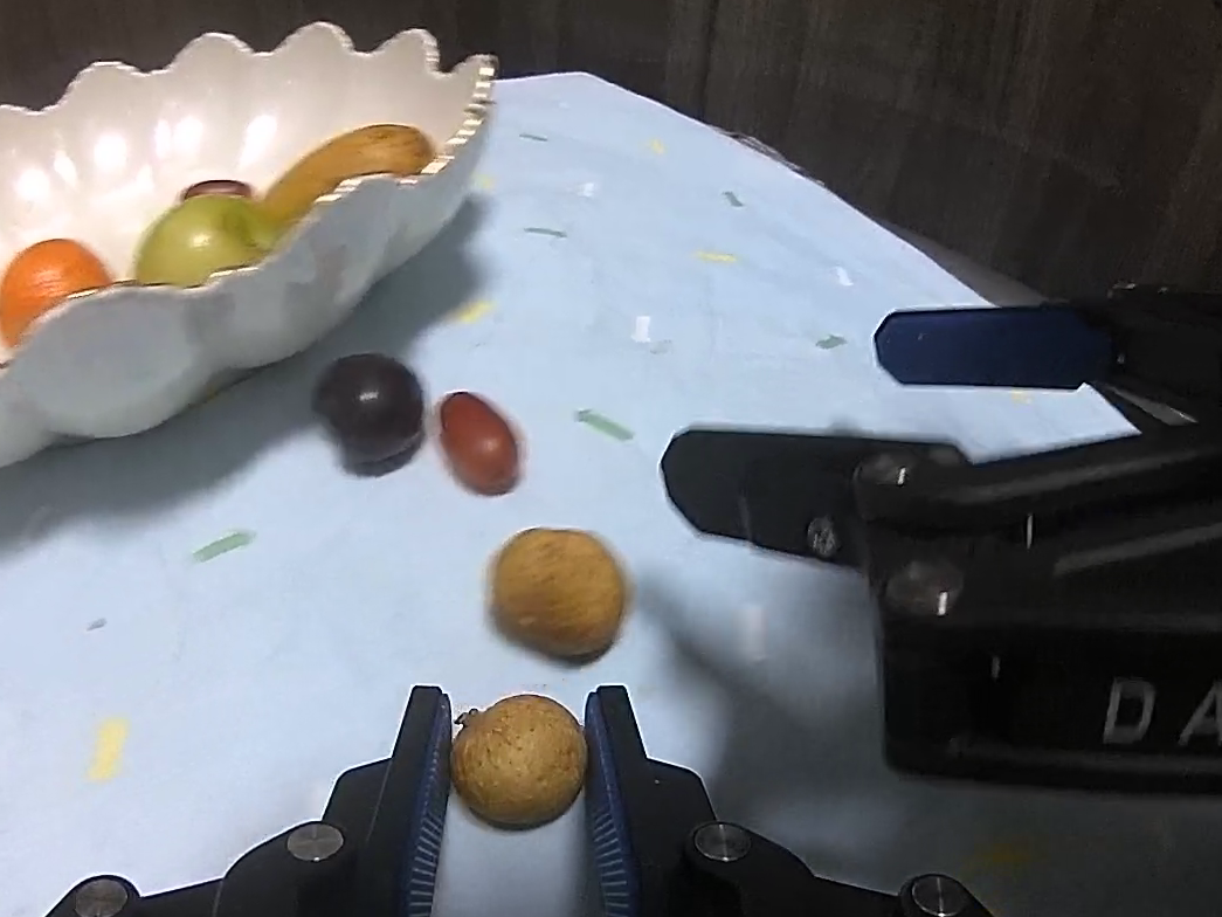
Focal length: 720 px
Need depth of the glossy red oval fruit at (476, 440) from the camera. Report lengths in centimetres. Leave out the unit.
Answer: 16.8
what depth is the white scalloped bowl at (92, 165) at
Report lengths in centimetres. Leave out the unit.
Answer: 27.0
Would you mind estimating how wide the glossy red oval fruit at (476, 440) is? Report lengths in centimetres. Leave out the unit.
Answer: 1.7
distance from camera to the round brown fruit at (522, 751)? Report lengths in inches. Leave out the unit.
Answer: 4.3
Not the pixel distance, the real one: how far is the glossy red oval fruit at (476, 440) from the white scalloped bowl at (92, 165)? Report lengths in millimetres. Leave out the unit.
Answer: 266
